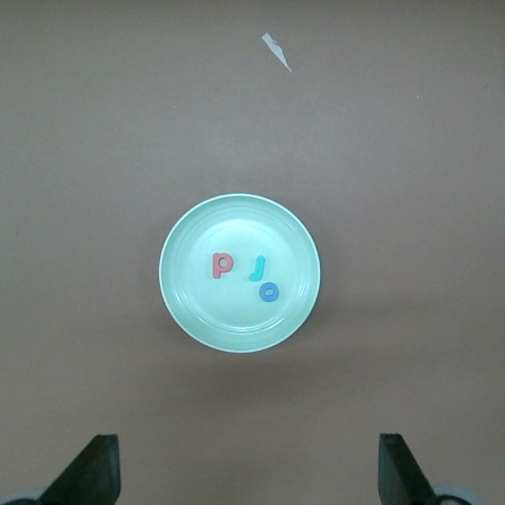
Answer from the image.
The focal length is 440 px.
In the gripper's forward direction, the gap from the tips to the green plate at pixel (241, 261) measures sixteen inches.
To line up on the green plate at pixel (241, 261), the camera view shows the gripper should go up.
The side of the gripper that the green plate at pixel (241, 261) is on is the left.
